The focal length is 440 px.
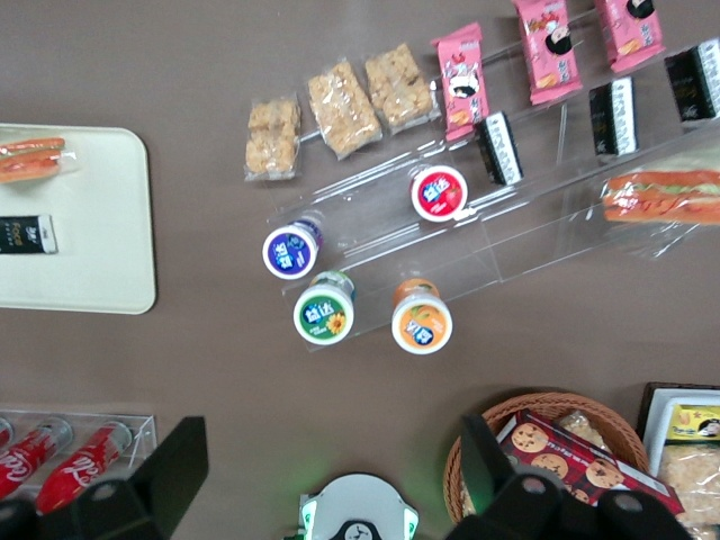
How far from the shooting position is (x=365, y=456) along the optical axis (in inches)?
26.95

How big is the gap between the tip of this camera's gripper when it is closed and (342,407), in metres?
0.538

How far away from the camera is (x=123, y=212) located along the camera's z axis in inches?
24.25

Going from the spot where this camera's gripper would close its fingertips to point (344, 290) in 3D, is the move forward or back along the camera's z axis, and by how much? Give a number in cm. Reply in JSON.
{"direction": "forward", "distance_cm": 26.3}

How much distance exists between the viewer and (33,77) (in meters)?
0.582

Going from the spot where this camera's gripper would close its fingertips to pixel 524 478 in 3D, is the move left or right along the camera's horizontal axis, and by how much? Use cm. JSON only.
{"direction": "right", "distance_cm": 4.6}

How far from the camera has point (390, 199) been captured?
1.945 ft

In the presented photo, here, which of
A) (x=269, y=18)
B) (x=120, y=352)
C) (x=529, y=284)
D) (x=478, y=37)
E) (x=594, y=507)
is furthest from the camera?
(x=120, y=352)

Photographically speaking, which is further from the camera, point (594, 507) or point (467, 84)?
point (467, 84)

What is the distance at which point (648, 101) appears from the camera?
21.67 inches

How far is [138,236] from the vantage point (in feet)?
2.041

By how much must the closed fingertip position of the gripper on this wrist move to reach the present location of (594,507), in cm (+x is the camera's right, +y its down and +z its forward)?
(6.1, -0.1, -6.0)

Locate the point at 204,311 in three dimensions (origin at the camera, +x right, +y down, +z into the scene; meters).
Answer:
(-0.240, 0.060, 0.645)

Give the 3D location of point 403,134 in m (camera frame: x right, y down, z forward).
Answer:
(0.051, -0.181, 0.573)

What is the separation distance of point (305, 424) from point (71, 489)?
1.024 ft

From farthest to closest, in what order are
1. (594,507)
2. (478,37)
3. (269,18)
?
(269,18) > (478,37) > (594,507)

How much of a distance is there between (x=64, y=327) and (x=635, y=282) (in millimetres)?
847

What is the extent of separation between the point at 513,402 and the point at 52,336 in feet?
2.282

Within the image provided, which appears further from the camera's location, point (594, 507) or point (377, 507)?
point (377, 507)

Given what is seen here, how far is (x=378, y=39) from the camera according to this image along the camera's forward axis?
555 mm

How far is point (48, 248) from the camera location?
2.018 ft

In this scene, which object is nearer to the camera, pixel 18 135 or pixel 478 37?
pixel 478 37

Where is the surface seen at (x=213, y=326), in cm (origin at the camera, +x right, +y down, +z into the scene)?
(-22.8, 8.4, 64.9)

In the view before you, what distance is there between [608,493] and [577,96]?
0.584m

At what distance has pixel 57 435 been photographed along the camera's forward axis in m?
0.659

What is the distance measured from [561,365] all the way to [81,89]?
781 mm

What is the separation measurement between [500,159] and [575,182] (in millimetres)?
198
